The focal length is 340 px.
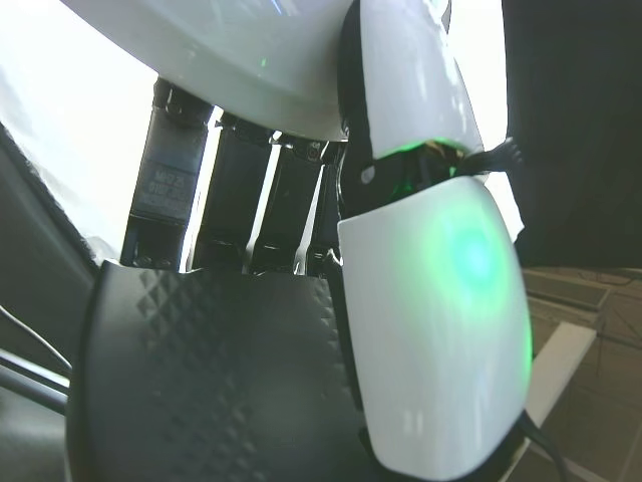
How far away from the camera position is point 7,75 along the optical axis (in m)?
0.347

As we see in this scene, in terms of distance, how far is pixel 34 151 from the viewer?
15.40 inches
